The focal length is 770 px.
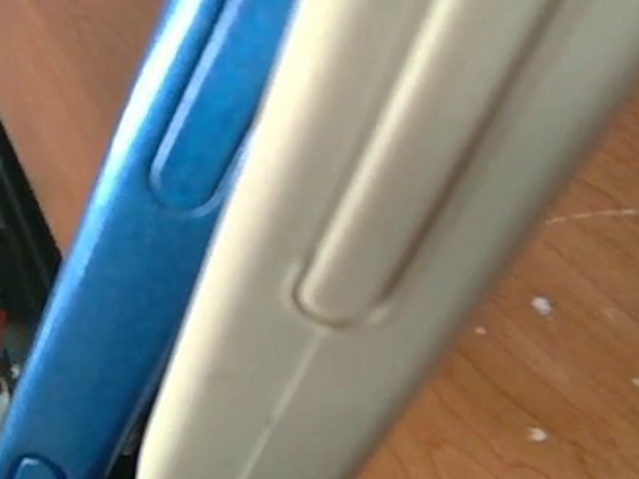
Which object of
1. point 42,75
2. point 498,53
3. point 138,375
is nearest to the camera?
point 498,53

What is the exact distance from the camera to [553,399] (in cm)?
20.9

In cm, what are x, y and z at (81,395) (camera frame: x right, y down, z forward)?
(-1.9, 1.2, 6.0)

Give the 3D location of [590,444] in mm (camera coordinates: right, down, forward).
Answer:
(66, 50, 201)

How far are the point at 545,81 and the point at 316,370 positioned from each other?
2.1 centimetres

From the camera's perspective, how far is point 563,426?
0.677ft

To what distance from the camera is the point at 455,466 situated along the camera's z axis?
230 mm

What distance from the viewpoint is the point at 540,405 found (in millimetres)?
212

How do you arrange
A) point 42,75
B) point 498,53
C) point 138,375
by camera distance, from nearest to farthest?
point 498,53 → point 138,375 → point 42,75

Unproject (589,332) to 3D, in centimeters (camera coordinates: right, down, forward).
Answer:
(6.6, 2.3, 20.3)

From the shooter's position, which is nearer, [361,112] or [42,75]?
[361,112]

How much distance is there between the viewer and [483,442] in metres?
0.22

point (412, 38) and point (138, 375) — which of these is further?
point (138, 375)

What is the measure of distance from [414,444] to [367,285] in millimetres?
208

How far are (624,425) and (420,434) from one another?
0.06m

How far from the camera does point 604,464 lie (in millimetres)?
198

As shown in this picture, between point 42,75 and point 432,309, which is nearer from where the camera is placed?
point 432,309

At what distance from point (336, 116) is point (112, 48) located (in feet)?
1.35

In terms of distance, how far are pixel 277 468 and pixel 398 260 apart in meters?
0.02

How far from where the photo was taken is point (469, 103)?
0.04m

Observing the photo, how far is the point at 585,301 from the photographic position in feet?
0.67

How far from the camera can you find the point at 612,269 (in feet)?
0.66
